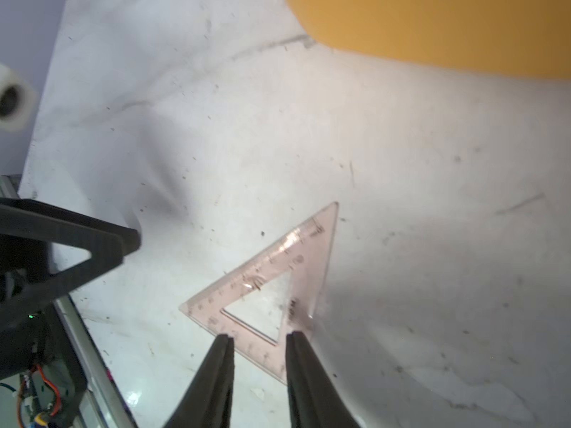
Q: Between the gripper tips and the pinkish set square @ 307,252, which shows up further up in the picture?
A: the pinkish set square @ 307,252
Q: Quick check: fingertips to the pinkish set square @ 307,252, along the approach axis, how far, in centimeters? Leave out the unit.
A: 3.6
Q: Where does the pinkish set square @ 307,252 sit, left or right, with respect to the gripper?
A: right
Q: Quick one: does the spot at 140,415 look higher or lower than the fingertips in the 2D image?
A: lower
